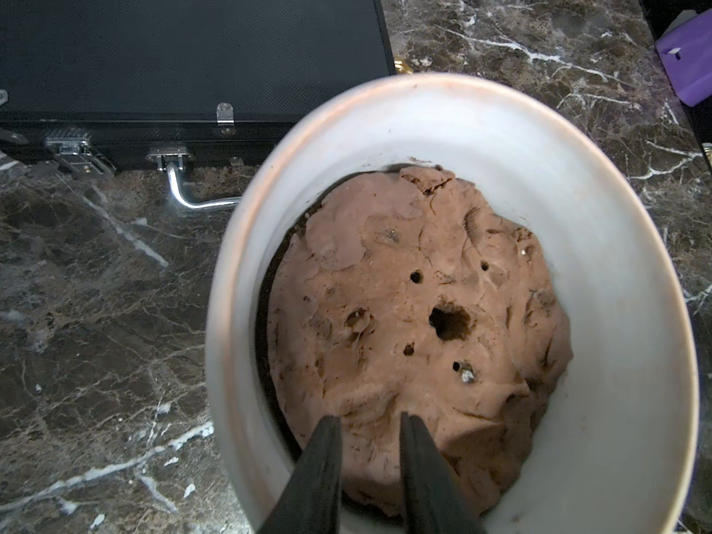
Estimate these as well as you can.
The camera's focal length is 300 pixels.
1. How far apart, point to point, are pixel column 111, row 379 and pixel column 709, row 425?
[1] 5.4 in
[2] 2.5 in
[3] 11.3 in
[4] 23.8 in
[4]
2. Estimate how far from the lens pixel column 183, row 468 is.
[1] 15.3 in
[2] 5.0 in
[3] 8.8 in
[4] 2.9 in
[3]
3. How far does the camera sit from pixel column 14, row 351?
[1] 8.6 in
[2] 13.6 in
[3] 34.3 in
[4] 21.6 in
[1]
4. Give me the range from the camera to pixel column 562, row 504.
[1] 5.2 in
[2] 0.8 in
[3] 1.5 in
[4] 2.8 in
[1]
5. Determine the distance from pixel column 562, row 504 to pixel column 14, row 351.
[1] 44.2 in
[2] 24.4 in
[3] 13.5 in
[3]
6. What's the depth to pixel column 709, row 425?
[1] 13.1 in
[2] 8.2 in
[1]
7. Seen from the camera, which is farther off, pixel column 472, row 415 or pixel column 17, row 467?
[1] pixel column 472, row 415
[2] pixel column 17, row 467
[2]
